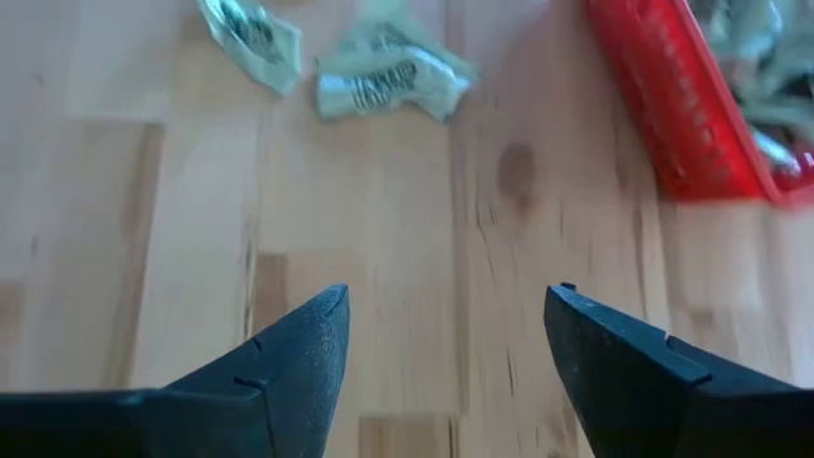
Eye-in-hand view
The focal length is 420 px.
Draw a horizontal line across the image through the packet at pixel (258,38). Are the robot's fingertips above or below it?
below
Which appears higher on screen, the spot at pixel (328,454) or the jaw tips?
the jaw tips
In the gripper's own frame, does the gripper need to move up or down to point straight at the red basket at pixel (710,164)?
up
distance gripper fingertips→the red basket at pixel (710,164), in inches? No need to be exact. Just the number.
5
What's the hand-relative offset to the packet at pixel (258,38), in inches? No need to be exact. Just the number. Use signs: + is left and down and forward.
3, -3, 4
